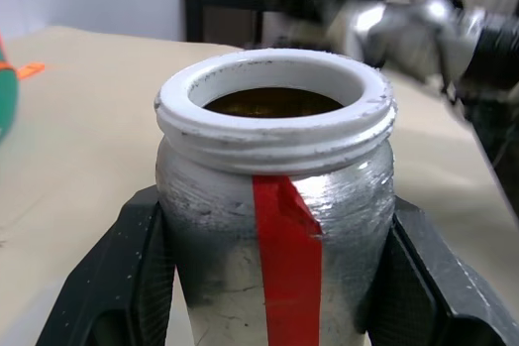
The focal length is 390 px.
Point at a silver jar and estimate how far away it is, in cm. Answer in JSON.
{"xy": [277, 202], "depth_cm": 6.0}
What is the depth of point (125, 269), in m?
0.065
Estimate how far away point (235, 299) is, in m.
0.070
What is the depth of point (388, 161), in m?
0.068
